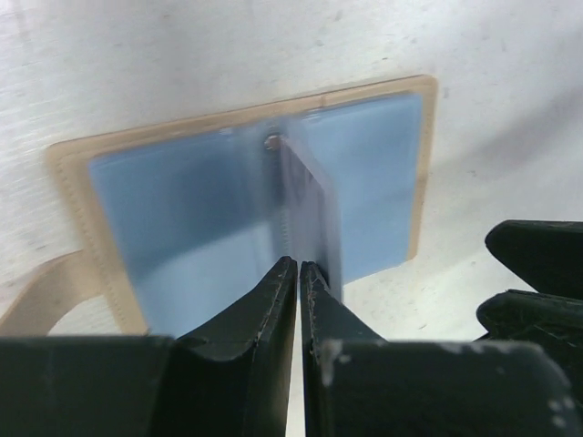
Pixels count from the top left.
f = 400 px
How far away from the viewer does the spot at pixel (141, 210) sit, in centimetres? 15.4 centimetres
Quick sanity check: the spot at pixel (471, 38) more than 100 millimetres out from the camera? Yes
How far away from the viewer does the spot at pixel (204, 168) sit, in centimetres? 15.6 centimetres
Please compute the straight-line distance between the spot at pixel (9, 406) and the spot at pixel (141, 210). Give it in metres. 0.130 metres
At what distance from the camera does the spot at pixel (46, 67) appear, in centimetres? 12.3 centimetres
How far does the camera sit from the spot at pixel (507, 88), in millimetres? 205 millimetres
